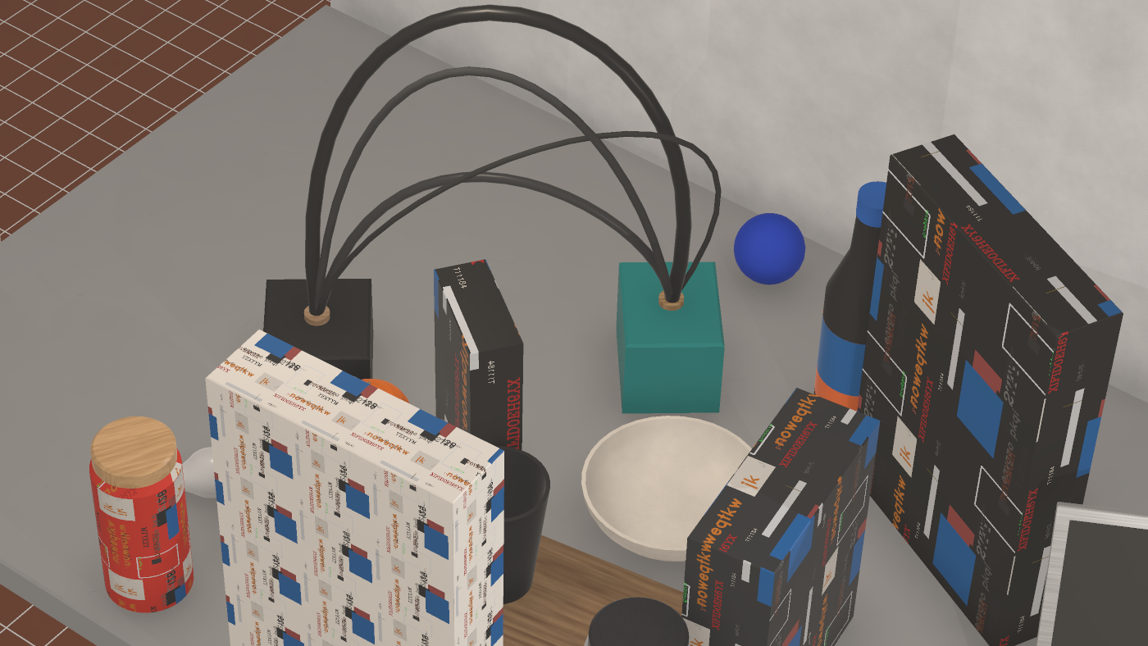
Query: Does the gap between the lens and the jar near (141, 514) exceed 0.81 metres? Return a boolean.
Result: true
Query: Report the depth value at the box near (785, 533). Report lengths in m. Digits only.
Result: 1.77
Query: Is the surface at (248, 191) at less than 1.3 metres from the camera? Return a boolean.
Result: false
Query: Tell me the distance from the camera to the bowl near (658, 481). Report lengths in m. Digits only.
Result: 2.07
